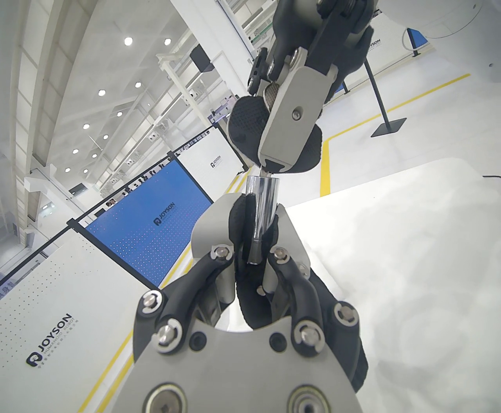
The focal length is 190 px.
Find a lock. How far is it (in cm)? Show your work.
Position in the image: (260, 211)
Edge pixels: (255, 264), (263, 176)
Span in the image = √((263 - 255)² + (264 - 176)²) = 88 px
Actual span ≈ 4.7 cm
Depth = focal length × actual span / span in the image = 190 × 4.7 / 88 = 10.1 cm
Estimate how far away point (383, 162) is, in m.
1.60
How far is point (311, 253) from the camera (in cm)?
48.1
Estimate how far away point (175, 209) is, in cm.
250.9
